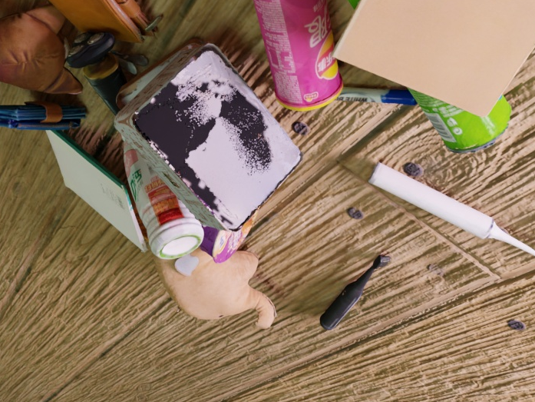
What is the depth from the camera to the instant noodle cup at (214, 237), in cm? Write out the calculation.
Edge pixels: (175, 265), (254, 214)
Real size parallel to the image plane ~ 12.6 cm
Size in pixels = sqrt((254 - 175)**2 + (265 - 214)**2) = 94 px
Focal length ~ 700 px
Depth = focal length * real size / size in pixels = 700 * 12.6 / 94 = 93.8 cm
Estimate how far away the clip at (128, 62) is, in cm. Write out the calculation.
Edge pixels: (113, 54), (149, 59)
Real size parallel to the image plane ~ 4.5 cm
Size in pixels = sqrt((149 - 113)**2 + (59 - 54)**2) = 36 px
Depth = focal length * real size / size in pixels = 700 * 4.5 / 36 = 87.5 cm
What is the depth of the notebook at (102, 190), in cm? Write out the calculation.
Edge pixels: (47, 131), (146, 250)
Real size parallel to the image plane ~ 23.1 cm
Size in pixels = sqrt((146 - 47)**2 + (250 - 131)**2) = 155 px
Depth = focal length * real size / size in pixels = 700 * 23.1 / 155 = 104.3 cm
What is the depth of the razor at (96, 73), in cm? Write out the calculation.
Edge pixels: (67, 54), (118, 109)
Real size parallel to the image plane ~ 9.3 cm
Size in pixels = sqrt((118 - 67)**2 + (109 - 54)**2) = 75 px
Depth = focal length * real size / size in pixels = 700 * 9.3 / 75 = 86.8 cm
